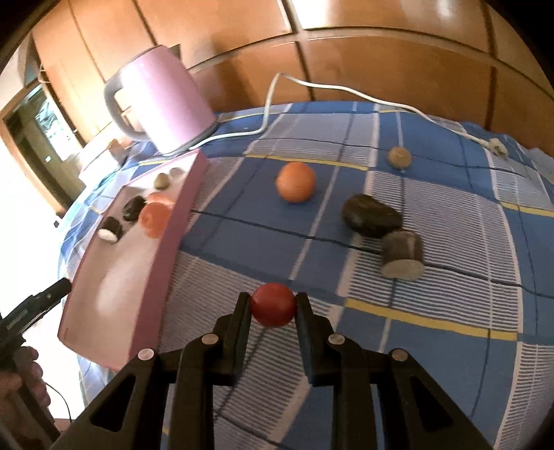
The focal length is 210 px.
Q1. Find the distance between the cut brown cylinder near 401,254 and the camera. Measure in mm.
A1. 120 millimetres

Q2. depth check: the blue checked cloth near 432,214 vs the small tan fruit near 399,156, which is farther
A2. The small tan fruit

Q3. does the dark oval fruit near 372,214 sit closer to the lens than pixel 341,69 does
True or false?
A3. True

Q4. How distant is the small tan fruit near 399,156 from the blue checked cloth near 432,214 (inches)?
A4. 3.0 inches

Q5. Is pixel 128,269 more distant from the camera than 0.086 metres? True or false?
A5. True

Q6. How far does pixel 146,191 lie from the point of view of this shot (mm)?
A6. 324 millimetres

